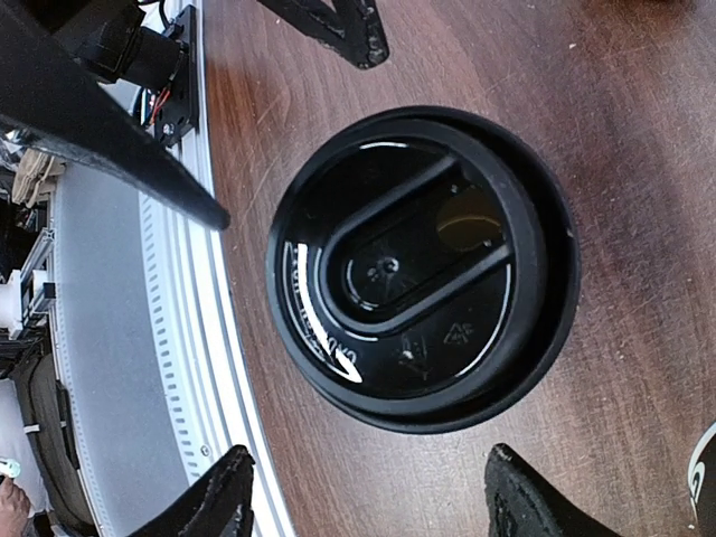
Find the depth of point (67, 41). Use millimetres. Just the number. 73
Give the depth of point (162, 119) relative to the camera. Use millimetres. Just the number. 350
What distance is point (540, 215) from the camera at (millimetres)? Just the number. 81
